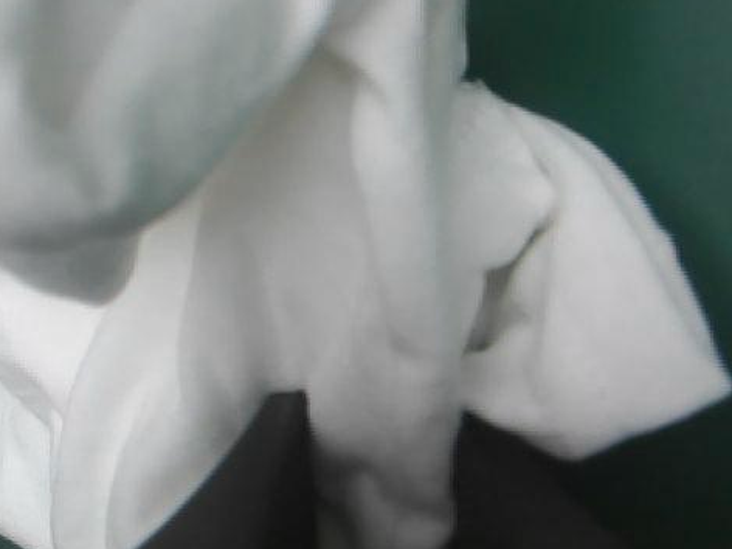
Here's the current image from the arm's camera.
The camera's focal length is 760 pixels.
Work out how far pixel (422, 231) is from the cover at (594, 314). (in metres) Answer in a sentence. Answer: Taking depth into account, pixel (422, 231) and the cover at (594, 314) are 0.024 metres apart.
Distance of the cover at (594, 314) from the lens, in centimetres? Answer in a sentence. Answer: The cover at (594, 314) is at a depth of 9.6 centimetres.
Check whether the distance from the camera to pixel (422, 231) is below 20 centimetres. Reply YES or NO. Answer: YES
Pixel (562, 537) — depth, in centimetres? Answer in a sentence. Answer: The range from the camera to pixel (562, 537) is 7.9 centimetres.
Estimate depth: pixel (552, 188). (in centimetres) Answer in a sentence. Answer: In camera coordinates, pixel (552, 188) has a depth of 9.7 centimetres.
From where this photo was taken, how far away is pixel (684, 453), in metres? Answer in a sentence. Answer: From the viewpoint of this photo, pixel (684, 453) is 0.098 metres away.
